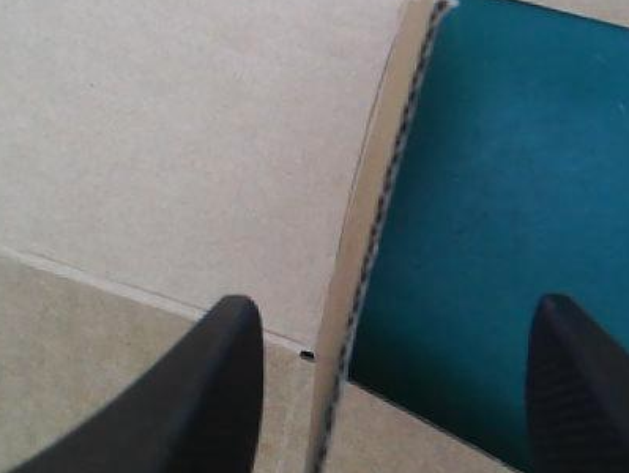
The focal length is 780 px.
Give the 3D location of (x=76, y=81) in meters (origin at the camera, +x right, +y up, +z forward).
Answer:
(-0.064, 0.042, 0.214)

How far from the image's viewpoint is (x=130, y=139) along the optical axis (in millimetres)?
217

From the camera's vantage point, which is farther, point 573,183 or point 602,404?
point 573,183

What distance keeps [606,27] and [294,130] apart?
0.081 metres

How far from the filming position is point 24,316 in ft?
0.847

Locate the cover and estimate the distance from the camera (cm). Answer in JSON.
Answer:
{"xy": [372, 167], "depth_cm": 19.8}

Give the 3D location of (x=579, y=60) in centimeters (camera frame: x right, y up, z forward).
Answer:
(6.0, 4.0, 17.1)

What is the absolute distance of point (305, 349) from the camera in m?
0.230

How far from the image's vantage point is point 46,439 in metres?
0.279

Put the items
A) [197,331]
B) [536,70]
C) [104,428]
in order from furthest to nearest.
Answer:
[536,70]
[197,331]
[104,428]

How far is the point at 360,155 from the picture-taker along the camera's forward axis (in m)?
0.198

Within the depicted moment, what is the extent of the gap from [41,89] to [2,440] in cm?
13.2

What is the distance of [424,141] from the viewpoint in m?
0.191

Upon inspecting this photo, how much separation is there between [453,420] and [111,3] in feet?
0.475

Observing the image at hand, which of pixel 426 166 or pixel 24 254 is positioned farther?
pixel 24 254

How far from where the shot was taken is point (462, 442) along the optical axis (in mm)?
224

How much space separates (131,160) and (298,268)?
0.055 meters

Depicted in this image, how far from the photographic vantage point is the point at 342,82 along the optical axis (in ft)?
0.627
